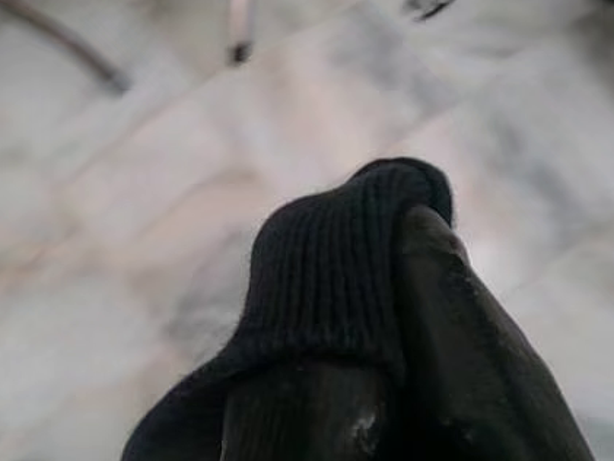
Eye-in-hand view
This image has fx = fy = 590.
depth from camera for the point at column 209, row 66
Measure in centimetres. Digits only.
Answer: 92.0
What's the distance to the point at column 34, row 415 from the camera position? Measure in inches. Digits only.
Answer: 26.9
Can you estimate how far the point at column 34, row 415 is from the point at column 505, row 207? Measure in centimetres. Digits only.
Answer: 68.1
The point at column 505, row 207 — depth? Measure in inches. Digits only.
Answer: 33.9
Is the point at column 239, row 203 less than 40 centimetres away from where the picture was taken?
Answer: No.
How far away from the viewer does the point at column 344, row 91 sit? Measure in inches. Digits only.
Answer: 36.0
